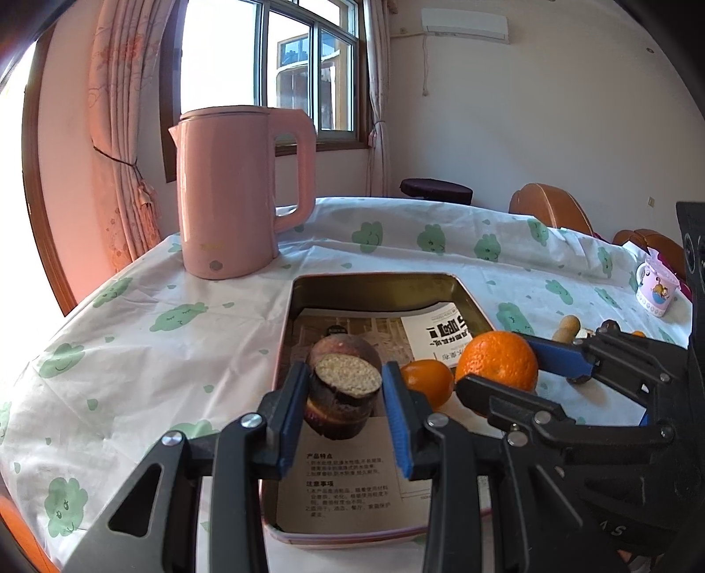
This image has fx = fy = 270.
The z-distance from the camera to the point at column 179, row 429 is 6in.
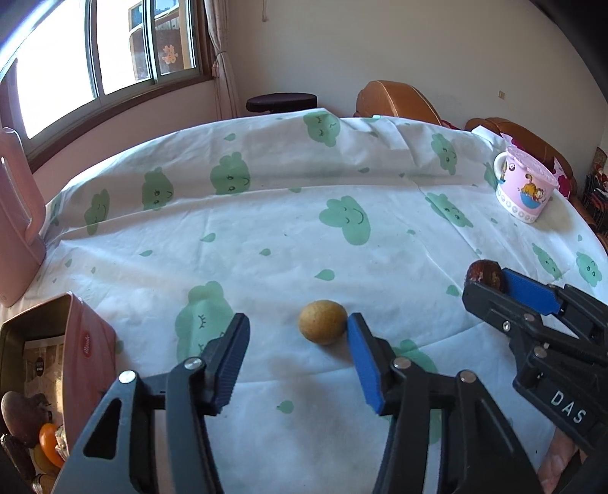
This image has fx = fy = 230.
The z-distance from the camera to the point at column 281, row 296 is 6in.
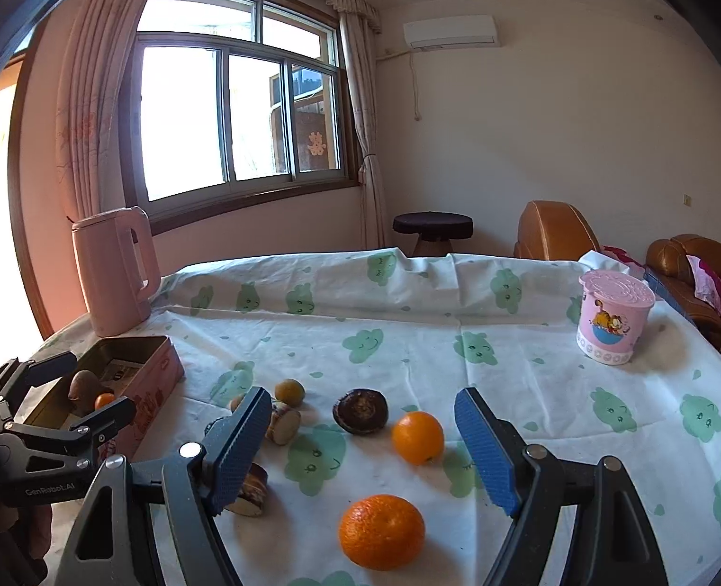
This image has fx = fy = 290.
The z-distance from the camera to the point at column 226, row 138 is 51in.
